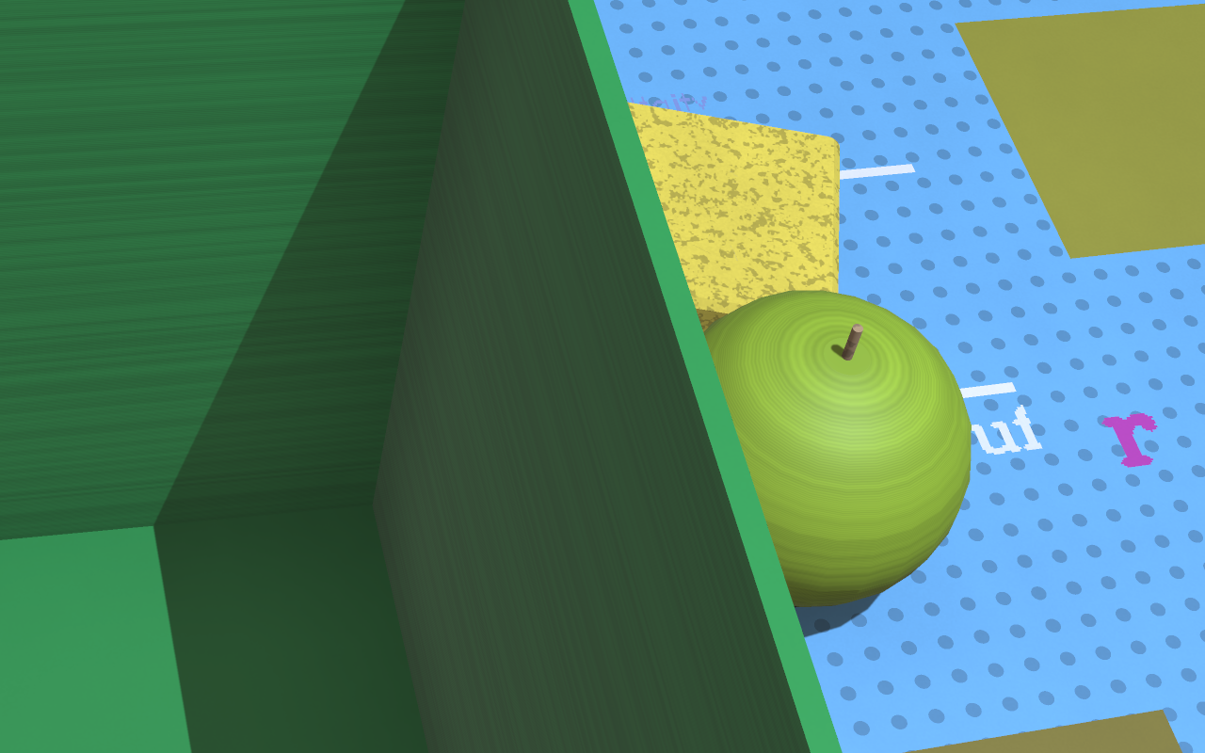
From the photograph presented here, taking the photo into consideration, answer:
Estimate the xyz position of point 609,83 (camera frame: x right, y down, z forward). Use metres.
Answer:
(0.001, -0.048, 0.443)

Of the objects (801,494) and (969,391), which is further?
(969,391)

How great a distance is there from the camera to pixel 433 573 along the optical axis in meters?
0.590

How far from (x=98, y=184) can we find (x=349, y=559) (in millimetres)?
136

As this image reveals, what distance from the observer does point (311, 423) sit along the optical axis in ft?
2.026

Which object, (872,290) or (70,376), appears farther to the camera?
(872,290)

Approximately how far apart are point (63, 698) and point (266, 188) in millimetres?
132

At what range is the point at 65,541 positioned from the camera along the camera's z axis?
62.8cm

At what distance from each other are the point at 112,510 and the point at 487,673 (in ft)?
0.402

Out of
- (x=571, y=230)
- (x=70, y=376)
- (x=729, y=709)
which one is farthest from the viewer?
(x=70, y=376)

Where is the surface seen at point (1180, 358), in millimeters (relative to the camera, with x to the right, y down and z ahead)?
(156, -5, 730)

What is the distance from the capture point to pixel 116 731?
0.599 metres

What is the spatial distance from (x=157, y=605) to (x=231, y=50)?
158 millimetres

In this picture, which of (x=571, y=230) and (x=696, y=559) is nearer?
(x=696, y=559)

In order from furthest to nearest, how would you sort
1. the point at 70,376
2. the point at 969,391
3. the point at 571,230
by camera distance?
the point at 969,391, the point at 70,376, the point at 571,230

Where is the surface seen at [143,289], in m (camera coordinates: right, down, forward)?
(-0.096, -0.018, 0.567)

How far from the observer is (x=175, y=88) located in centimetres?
52.2

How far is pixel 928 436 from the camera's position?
615 millimetres

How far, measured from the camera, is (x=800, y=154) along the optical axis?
70.2 centimetres

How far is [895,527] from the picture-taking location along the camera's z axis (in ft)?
2.014

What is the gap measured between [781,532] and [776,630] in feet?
0.760

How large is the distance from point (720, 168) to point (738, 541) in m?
0.313

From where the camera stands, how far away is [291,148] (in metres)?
0.543
